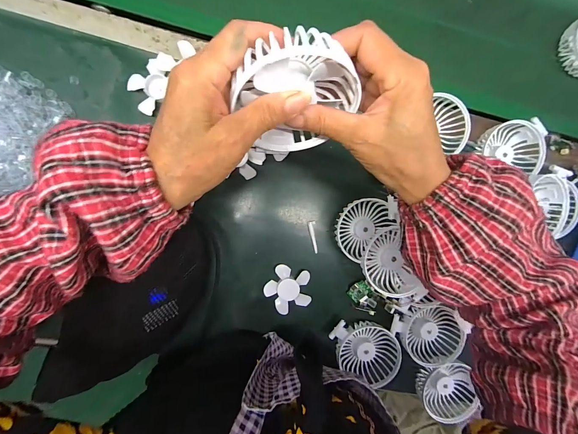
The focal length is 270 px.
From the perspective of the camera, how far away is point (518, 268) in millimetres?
200

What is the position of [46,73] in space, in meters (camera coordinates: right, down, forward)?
(-0.302, -0.179, 0.334)

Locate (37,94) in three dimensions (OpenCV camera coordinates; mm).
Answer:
(-314, -153, 335)

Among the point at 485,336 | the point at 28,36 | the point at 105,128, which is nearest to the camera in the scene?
the point at 105,128

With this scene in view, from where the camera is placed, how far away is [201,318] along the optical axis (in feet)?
1.18

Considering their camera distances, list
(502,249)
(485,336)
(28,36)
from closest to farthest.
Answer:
(502,249) < (485,336) < (28,36)

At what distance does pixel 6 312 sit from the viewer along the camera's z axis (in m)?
0.17

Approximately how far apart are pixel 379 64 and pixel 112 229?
184 millimetres

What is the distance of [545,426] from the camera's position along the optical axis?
0.612 ft

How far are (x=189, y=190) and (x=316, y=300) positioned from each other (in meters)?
0.28

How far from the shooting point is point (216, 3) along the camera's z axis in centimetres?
40.5

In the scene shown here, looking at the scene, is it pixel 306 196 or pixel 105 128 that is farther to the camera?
pixel 306 196

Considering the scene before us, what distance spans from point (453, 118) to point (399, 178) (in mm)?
261

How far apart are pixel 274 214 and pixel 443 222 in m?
0.24

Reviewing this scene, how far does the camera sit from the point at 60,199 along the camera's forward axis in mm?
127

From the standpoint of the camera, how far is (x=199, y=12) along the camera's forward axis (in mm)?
410

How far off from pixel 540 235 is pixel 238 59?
0.28 m

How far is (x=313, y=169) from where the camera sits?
381 mm

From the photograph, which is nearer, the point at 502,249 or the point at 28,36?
the point at 502,249

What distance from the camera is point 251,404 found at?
235 millimetres

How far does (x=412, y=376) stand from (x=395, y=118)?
1.323 ft

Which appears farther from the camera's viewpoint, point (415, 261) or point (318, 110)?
point (415, 261)

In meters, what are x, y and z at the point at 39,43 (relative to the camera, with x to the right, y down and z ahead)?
(-0.306, -0.213, 0.329)
